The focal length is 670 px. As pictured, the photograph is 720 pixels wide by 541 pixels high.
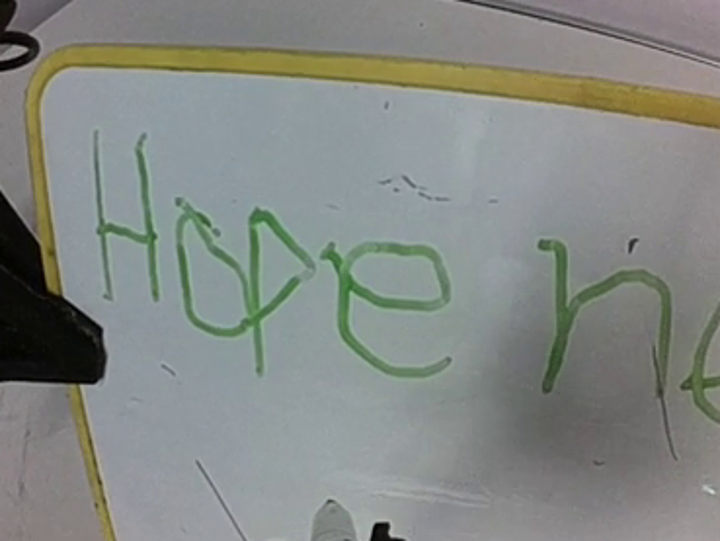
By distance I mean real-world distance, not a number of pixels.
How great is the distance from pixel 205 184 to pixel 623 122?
0.10 metres

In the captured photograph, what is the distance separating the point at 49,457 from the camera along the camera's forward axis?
12.47 inches

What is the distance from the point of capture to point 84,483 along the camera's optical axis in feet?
1.01

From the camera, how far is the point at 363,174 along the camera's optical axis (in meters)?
0.15

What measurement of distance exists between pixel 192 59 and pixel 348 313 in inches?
2.93

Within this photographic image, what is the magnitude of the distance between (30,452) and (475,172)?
0.952 ft

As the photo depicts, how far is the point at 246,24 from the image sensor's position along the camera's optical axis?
553 mm

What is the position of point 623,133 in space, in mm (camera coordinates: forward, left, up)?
(132, -56, 28)

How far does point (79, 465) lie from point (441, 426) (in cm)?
22.3

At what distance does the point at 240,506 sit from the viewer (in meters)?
0.21

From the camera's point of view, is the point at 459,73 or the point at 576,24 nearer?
the point at 459,73

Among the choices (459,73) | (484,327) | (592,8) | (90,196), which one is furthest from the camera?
(592,8)

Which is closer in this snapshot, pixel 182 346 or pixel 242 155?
pixel 242 155

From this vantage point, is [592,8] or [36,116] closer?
[36,116]

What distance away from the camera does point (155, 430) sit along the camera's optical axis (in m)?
0.21

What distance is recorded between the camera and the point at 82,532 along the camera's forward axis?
0.951ft

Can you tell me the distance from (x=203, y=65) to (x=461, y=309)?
0.09m

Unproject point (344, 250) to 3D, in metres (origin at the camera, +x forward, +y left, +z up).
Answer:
(0.163, 0.004, 0.005)

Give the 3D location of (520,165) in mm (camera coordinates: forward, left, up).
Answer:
(142, -35, 23)

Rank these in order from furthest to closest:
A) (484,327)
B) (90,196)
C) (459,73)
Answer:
(90,196) → (484,327) → (459,73)

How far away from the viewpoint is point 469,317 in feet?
0.52

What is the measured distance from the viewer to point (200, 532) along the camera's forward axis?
0.23 m
